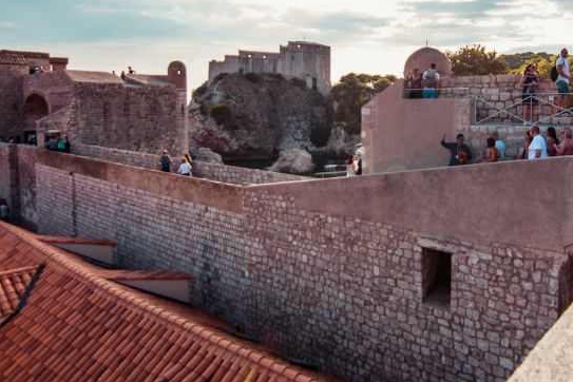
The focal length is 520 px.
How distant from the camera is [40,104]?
2647cm

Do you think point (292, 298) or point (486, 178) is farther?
point (292, 298)

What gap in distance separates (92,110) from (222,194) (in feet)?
39.9

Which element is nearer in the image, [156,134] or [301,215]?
[301,215]

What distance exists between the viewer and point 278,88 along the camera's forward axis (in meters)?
61.7

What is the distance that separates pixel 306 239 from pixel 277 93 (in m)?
53.3

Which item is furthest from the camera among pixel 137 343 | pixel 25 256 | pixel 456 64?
pixel 456 64

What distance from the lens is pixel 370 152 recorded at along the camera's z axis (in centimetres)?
1120

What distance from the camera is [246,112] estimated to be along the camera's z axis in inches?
2330

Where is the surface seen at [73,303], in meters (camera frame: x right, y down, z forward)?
(-3.31, 1.74, 9.22)

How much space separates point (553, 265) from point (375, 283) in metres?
2.93

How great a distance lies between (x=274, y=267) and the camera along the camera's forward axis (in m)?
10.2

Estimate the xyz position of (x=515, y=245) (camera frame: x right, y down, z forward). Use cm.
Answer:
(304, 73, 667)

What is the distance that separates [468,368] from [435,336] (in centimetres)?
64

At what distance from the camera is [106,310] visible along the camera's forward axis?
8.69 metres

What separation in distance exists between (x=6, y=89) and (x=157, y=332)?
21798 mm

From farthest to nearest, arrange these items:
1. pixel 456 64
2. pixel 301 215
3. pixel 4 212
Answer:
pixel 456 64, pixel 4 212, pixel 301 215

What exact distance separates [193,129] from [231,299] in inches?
1874

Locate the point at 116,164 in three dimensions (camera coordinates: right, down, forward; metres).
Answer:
(-4.43, -0.78, 14.85)

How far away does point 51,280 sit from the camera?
10.1 m

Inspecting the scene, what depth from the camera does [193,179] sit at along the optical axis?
11.9 meters

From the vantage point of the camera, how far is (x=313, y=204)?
9297 mm

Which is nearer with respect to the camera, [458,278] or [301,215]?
[458,278]
